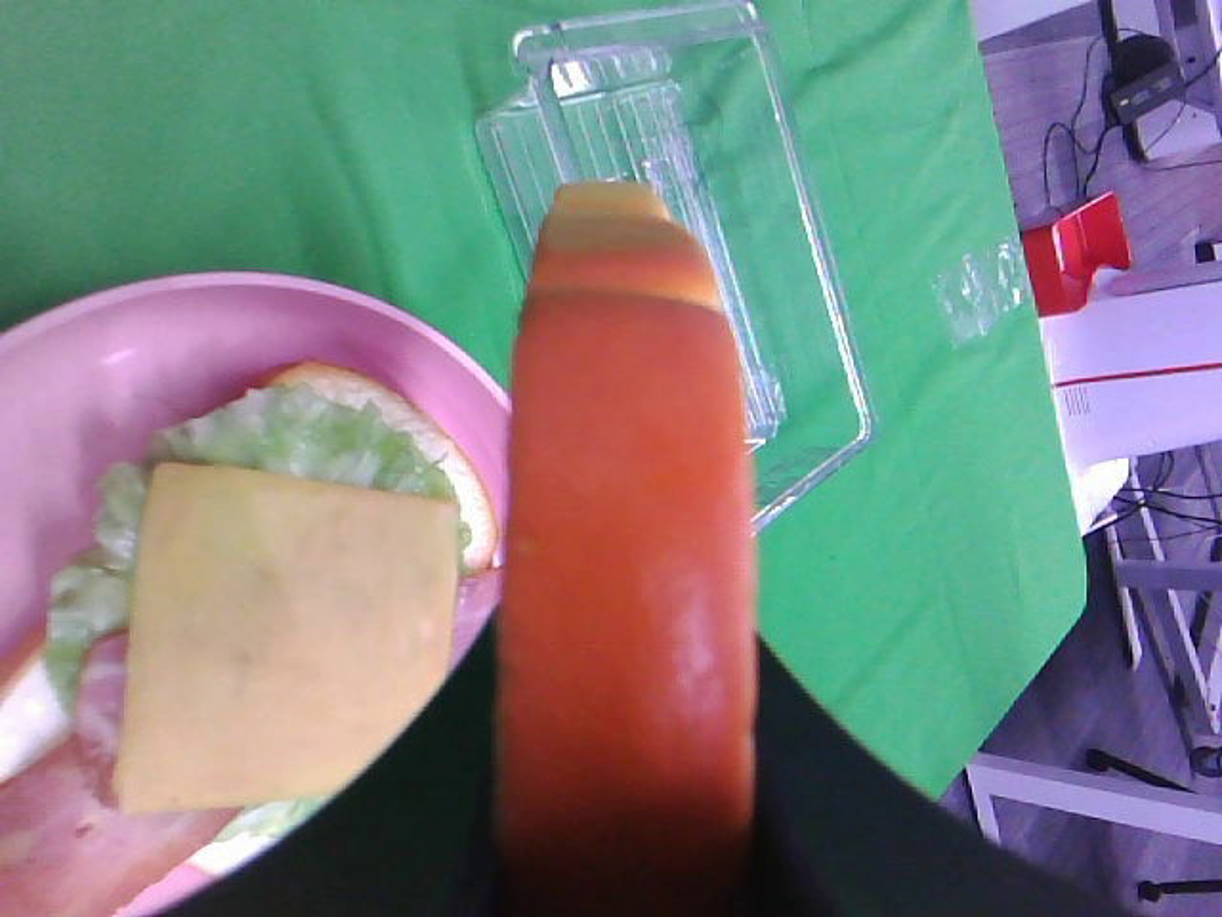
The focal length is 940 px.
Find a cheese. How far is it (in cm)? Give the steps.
Pixel: (294, 600)
Edges: (274, 797), (306, 481)
Size in the image = √((306 − 274)² + (797 − 481)²) = 318 px
Actual size ≈ 8.0 cm
Distance = focal length × actual size ÷ size in the image = 940 × 8.0 ÷ 318 = 23.6 cm
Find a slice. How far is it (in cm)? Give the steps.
Pixel: (625, 692)
Edges: (508, 550), (753, 550)
Size in the image = 753 − 508 = 245 px
Actual size ≈ 1.9 cm
Distance = focal length × actual size ÷ size in the image = 940 × 1.9 ÷ 245 = 7.3 cm
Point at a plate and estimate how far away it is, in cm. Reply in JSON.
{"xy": [111, 367], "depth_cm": 24.2}
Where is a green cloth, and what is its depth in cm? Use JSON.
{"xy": [222, 134], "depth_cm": 28.0}
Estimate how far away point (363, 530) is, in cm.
26.3
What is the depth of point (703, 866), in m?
0.07
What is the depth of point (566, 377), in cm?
7.4
